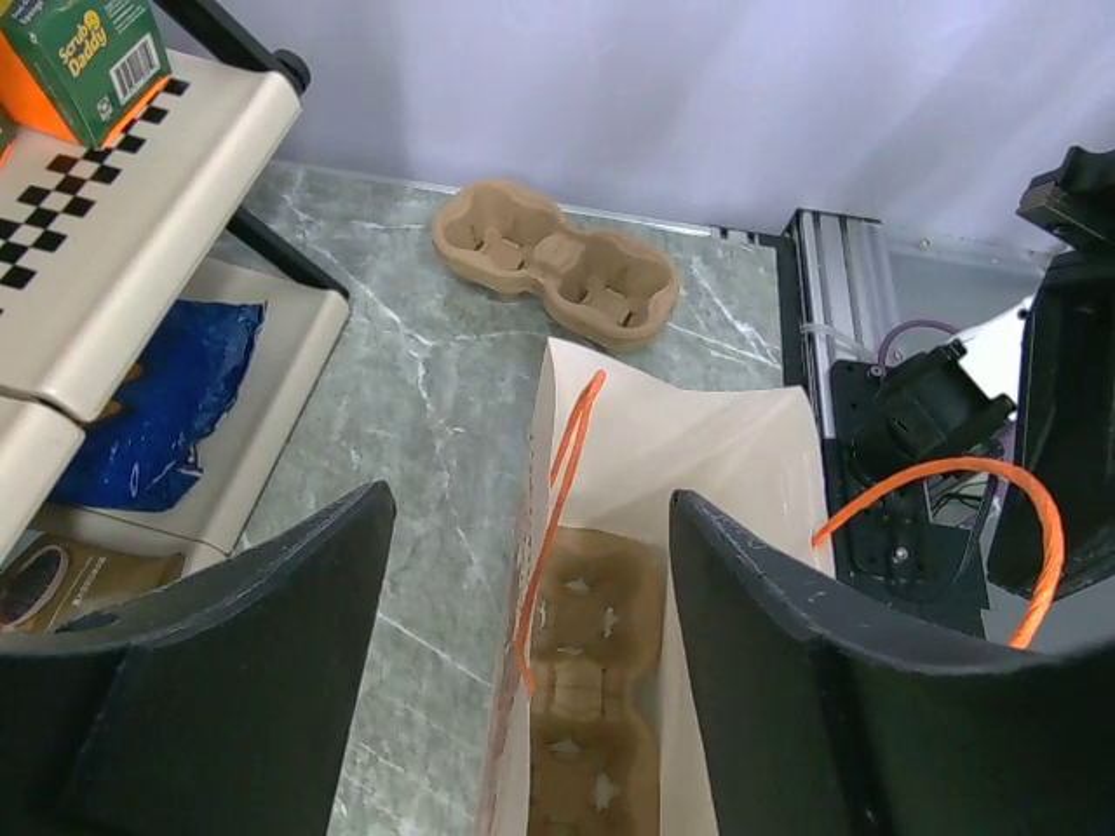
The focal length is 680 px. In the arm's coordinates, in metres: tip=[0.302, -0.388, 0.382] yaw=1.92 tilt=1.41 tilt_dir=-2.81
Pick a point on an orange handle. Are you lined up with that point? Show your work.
Orange handle: at (1020, 478)
Where the gripper would land if lowered straight down: (499, 716)
Offset right in the image ≈ 0.125 m
Offset up in the image ≈ 0.016 m
Image right, in the arm's axes = (cos(yaw), sin(yaw)) = (cos(1.92), sin(1.92)) = (-0.342, 0.940)
Image up, in the arm's axes = (-sin(yaw), cos(yaw)) = (-0.940, -0.342)
Move = offset right * image right + offset up * image up = 0.125 * (-0.342, 0.940) + 0.016 * (-0.940, -0.342) = (-0.058, 0.112) m
Target = tip + move = (0.302, -0.388) + (-0.058, 0.112) = (0.244, -0.276) m
Length of the move = sqrt((-0.058)^2 + 0.112^2) = 0.126 m
Lined up (within 0.02 m)? 0.126 >= 0.02, so no
